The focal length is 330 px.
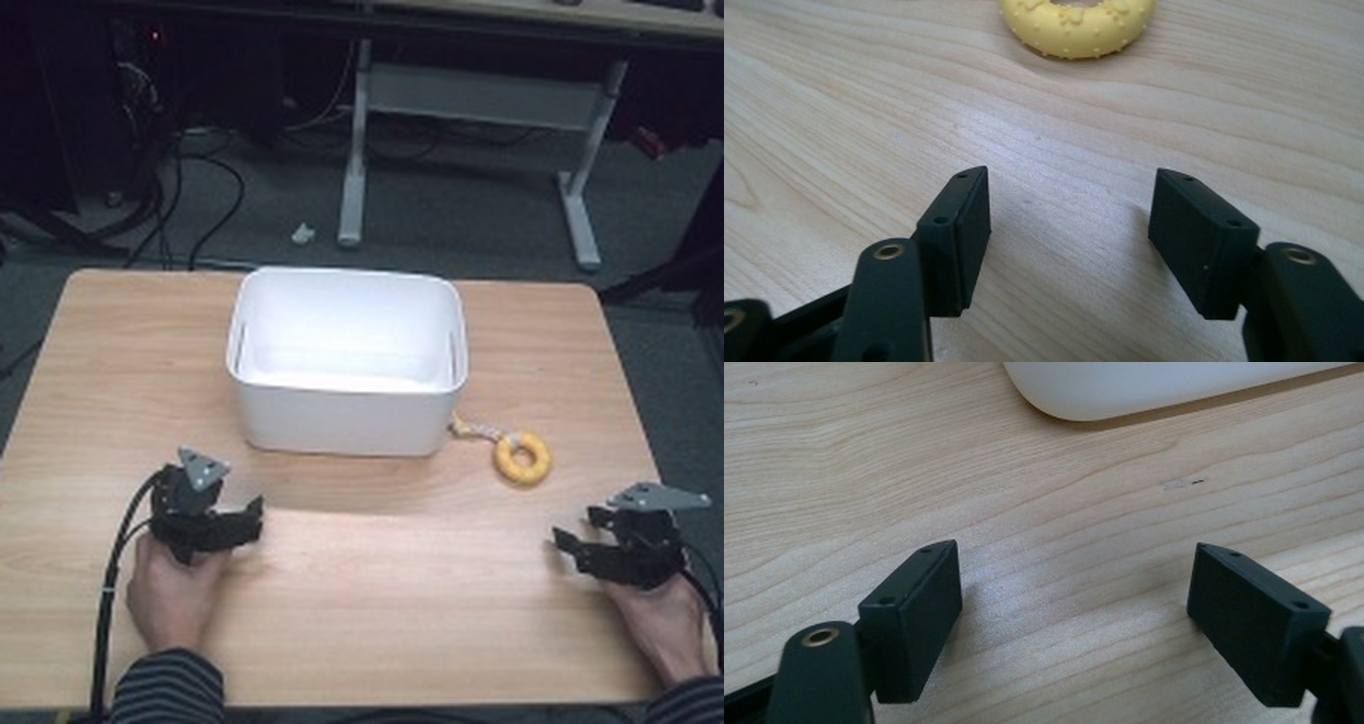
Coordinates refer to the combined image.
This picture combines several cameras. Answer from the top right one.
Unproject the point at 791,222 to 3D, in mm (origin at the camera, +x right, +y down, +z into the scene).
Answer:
(-88, 14, 113)

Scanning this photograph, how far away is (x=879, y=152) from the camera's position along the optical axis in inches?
4.92

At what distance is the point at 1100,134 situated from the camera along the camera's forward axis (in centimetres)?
12.6

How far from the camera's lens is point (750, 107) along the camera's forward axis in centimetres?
13.6

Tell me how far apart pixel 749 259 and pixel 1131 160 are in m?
0.135

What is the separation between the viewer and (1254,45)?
14.5 centimetres

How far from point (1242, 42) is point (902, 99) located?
151mm

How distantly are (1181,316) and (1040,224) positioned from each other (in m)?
0.051

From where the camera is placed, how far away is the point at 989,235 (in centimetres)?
10.7

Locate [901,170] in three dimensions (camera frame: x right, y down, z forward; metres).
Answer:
(-0.052, -0.005, 0.121)

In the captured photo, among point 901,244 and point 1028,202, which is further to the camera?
point 1028,202

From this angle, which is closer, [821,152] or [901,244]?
[901,244]

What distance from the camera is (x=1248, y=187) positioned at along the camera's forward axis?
115mm

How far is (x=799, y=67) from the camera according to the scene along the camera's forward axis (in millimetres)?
146

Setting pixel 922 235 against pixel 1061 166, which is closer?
pixel 922 235

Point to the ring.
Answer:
[1076,27]

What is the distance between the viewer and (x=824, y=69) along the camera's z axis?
0.145 meters

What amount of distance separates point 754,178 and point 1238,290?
160 millimetres
